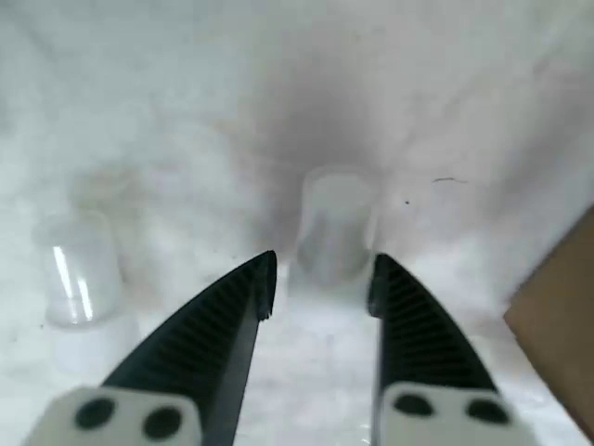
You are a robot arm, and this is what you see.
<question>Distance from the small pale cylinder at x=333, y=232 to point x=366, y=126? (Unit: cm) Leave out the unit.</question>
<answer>3.5</answer>
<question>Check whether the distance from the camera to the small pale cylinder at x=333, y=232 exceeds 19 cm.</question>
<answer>no</answer>
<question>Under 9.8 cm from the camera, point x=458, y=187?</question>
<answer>no</answer>
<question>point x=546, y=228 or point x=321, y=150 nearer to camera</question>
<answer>point x=321, y=150</answer>
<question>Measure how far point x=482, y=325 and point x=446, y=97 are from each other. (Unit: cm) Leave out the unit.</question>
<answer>9.8</answer>
